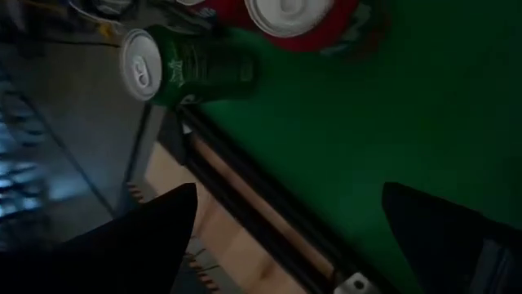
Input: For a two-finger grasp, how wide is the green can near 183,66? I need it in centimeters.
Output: Approximately 5.7 centimeters.
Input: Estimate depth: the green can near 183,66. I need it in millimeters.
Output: Approximately 205 millimeters.
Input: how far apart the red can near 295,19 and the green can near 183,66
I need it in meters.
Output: Approximately 0.107 meters.
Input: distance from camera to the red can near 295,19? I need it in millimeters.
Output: Approximately 132 millimeters.
